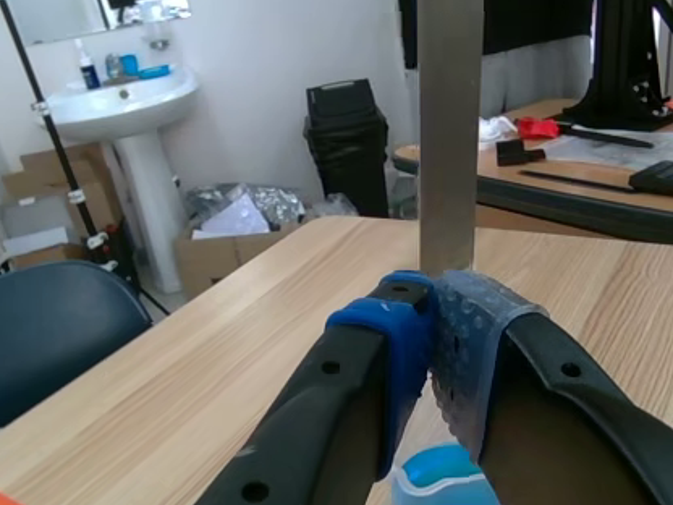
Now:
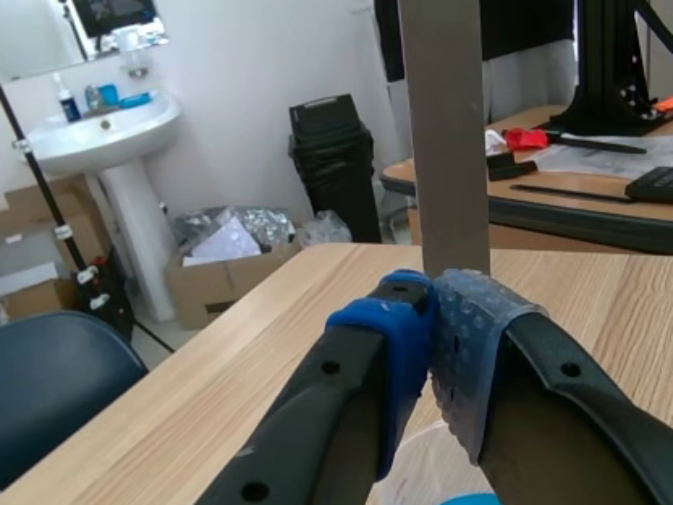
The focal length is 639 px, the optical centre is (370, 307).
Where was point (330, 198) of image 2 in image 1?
[342, 181]
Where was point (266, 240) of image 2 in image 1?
[275, 219]
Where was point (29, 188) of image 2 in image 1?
[45, 152]
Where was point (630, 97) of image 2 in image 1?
[642, 94]
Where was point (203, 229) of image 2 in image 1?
[214, 204]
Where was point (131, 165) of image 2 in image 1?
[147, 137]
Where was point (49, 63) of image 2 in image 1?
[72, 30]
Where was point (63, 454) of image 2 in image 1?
[69, 393]
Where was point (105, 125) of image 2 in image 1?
[124, 94]
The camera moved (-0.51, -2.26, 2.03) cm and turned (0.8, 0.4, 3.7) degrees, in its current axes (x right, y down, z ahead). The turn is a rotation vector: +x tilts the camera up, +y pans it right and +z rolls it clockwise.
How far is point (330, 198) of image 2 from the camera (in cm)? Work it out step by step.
Same point in image 1: (342, 181)
Lens distortion: small
Without the rotation = (342, 181) rotated by (-0.8, -0.4, -3.7) degrees = (330, 192)
Disparity in y = 192 - 198 = -6 px, too small to triangulate
Depth by eye ≈ 252.6 cm
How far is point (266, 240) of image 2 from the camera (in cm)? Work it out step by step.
Same point in image 1: (275, 219)
Lens distortion: small
Without the rotation = (275, 219) rotated by (-0.8, -0.4, -3.7) degrees = (265, 234)
Disparity in y = 234 - 240 = -6 px, too small to triangulate
Depth by eye ≈ 223.1 cm
